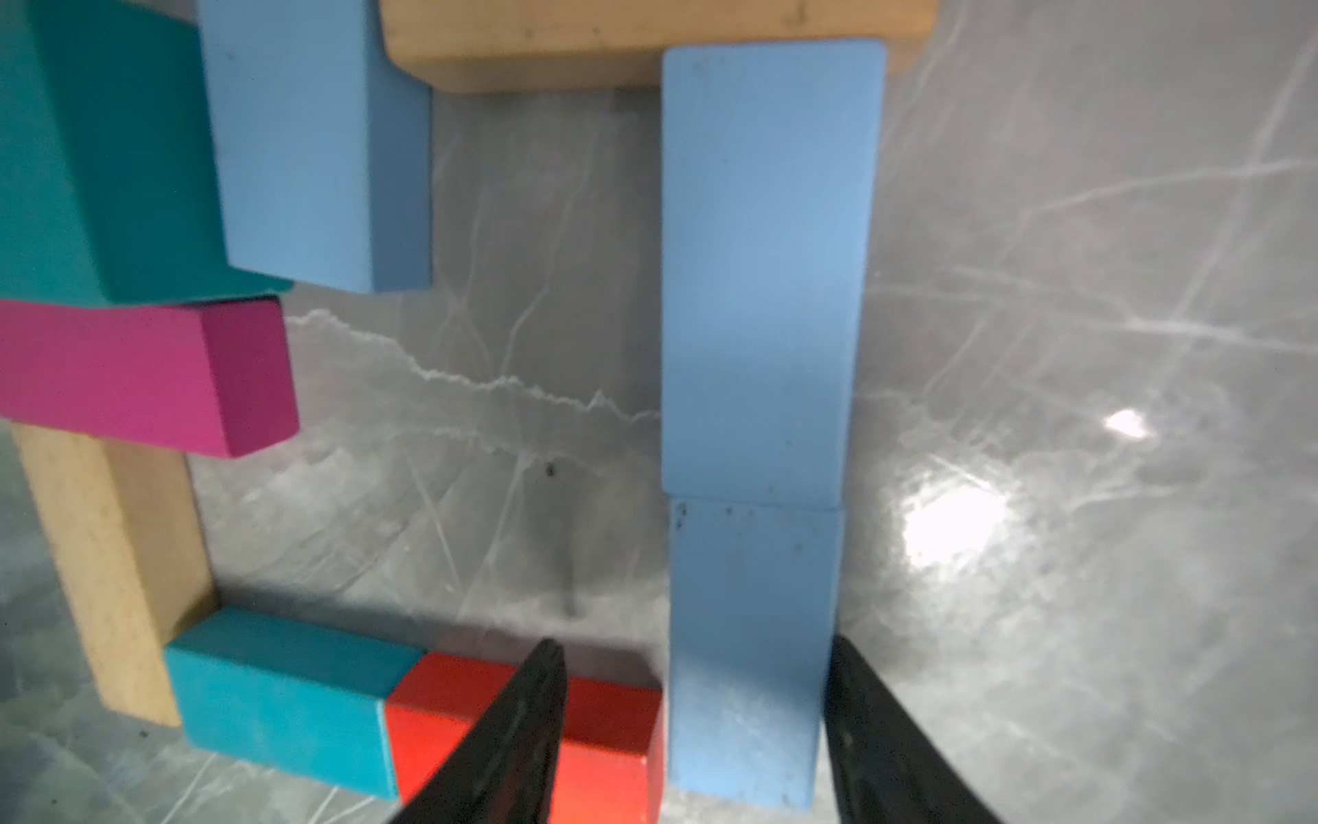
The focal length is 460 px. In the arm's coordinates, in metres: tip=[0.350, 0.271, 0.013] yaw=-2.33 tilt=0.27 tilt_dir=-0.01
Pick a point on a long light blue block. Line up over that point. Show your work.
Long light blue block: pixel (767, 286)
Spot straight below the gripper: (691, 673)
Gap right in the image ≈ 0.011 m
Gap up in the image ≈ 0.073 m
Image right, in the arm's axes = (cos(yaw), sin(yaw)) = (cos(-2.33), sin(-2.33)) = (-0.688, -0.725)
Image up, in the arm's axes = (-sin(yaw), cos(yaw)) = (0.725, -0.688)
Move = gap right * image right + gap up * image up = 0.011 * (-0.688, -0.725) + 0.073 * (0.725, -0.688) = (0.045, -0.058) m
New position = tip + move = (0.350, 0.271) + (0.045, -0.058) = (0.395, 0.213) m
Distance to move = sqrt(0.045^2 + (-0.058)^2) = 0.073 m
Lined up to begin with (within 0.02 m)? 0.073 >= 0.02, so no
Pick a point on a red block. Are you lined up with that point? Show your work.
Red block: pixel (612, 736)
Spot straight below the gripper: (691, 673)
Gap right in the image ≈ -0.015 m
Gap up in the image ≈ -0.012 m
Image right, in the arm's axes = (cos(yaw), sin(yaw)) = (cos(-2.33), sin(-2.33)) = (-0.688, -0.725)
Image up, in the arm's axes = (-sin(yaw), cos(yaw)) = (0.725, -0.688)
Move = gap right * image right + gap up * image up = -0.015 * (-0.688, -0.725) + (-0.012) * (0.725, -0.688) = (0.002, 0.019) m
New position = tip + move = (0.350, 0.271) + (0.002, 0.019) = (0.352, 0.290) m
Distance to move = sqrt(0.002^2 + 0.019^2) = 0.019 m
Lined up (within 0.02 m)? 0.019 < 0.02, so yes
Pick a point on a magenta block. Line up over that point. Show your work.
Magenta block: pixel (142, 372)
Spot straight below the gripper: (691, 673)
Gap right in the image ≈ -0.104 m
Gap up in the image ≈ 0.056 m
Image right, in the arm's axes = (cos(yaw), sin(yaw)) = (cos(-2.33), sin(-2.33)) = (-0.688, -0.725)
Image up, in the arm's axes = (-sin(yaw), cos(yaw)) = (0.725, -0.688)
Move = gap right * image right + gap up * image up = -0.104 * (-0.688, -0.725) + 0.056 * (0.725, -0.688) = (0.112, 0.037) m
New position = tip + move = (0.350, 0.271) + (0.112, 0.037) = (0.462, 0.308) m
Distance to move = sqrt(0.112^2 + 0.037^2) = 0.118 m
Lined up to begin with (within 0.02 m)? 0.118 >= 0.02, so no
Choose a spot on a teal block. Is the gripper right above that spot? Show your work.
Teal block: pixel (286, 684)
Spot straight below the gripper: (691, 673)
Gap right in the image ≈ -0.086 m
Gap up in the image ≈ -0.008 m
Image right, in the arm's axes = (cos(yaw), sin(yaw)) = (cos(-2.33), sin(-2.33)) = (-0.688, -0.725)
Image up, in the arm's axes = (-sin(yaw), cos(yaw)) = (0.725, -0.688)
Move = gap right * image right + gap up * image up = -0.086 * (-0.688, -0.725) + (-0.008) * (0.725, -0.688) = (0.053, 0.068) m
New position = tip + move = (0.350, 0.271) + (0.053, 0.068) = (0.403, 0.339) m
Distance to move = sqrt(0.053^2 + 0.068^2) = 0.086 m
Lined up (within 0.02 m)? 0.086 >= 0.02, so no
